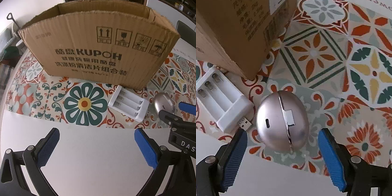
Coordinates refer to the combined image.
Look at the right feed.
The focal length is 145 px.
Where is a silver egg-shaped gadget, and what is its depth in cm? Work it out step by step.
Position in the image: (281, 120)
Edge pixels: (275, 92), (289, 152)
Size in pixels = √((289 - 275)² + (152 - 92)²) = 62 px
Actual size ≈ 6.0 cm
Distance = focal length · actual size / size in pixels = 145 · 6.0 / 62 = 14.0 cm
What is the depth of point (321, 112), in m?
0.158
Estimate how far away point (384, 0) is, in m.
0.220
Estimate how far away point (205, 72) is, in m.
0.183
